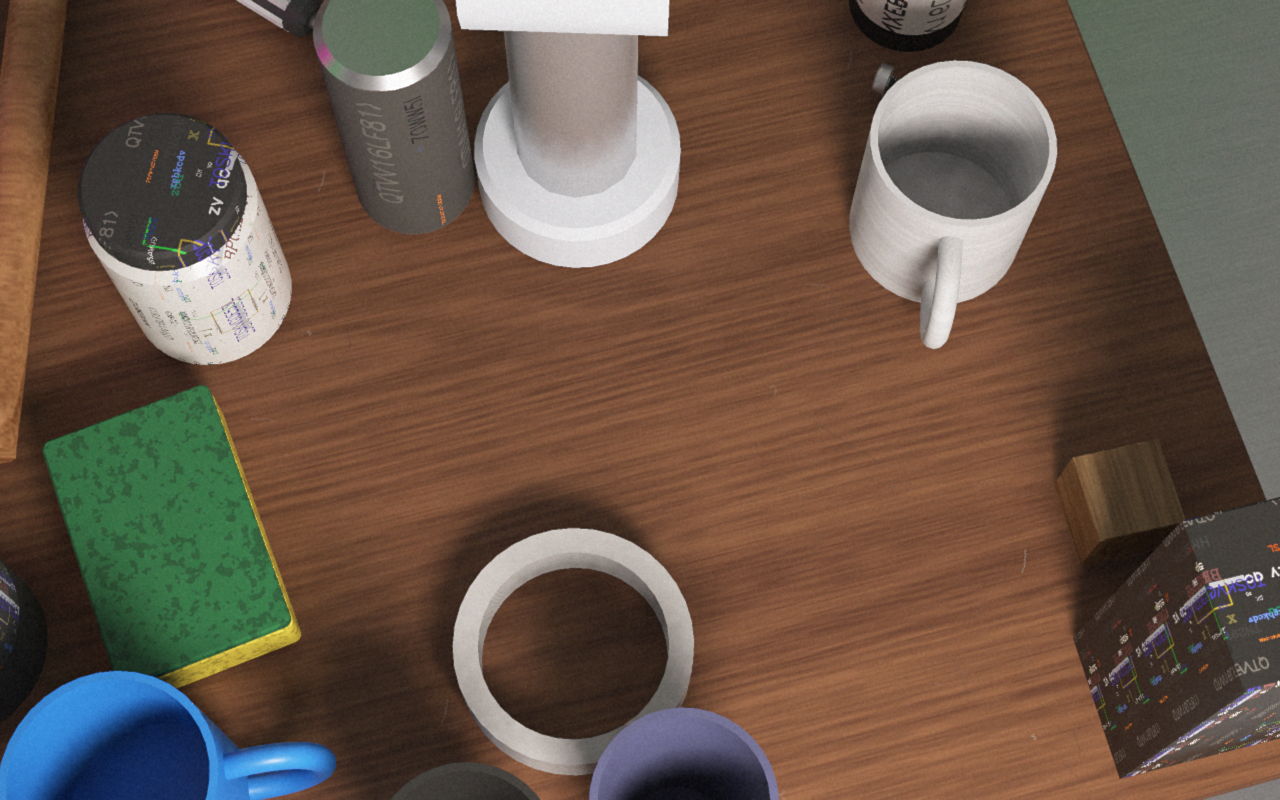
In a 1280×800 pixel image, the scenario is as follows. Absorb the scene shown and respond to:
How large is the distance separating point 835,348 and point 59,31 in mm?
377

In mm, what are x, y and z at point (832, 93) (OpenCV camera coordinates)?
(88, -140, 876)

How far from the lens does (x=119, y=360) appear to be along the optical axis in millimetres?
827

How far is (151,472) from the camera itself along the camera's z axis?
777mm

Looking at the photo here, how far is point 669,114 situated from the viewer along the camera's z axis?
0.835 metres

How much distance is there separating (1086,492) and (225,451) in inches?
13.74

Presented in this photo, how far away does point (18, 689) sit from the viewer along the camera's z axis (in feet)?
2.503

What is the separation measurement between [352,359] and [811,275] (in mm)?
204

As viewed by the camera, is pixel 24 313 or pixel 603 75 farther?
pixel 24 313

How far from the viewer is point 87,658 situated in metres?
0.781

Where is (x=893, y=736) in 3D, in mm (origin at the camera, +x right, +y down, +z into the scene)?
(102, 136, 773)

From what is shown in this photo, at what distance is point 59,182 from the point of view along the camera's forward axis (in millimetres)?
857

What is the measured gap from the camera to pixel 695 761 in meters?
0.726

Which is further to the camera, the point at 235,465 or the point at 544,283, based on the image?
the point at 544,283

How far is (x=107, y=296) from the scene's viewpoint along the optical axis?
838 millimetres

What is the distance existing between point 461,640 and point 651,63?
28.8cm

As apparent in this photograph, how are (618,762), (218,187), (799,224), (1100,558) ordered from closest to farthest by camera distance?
1. (618,762)
2. (218,187)
3. (1100,558)
4. (799,224)
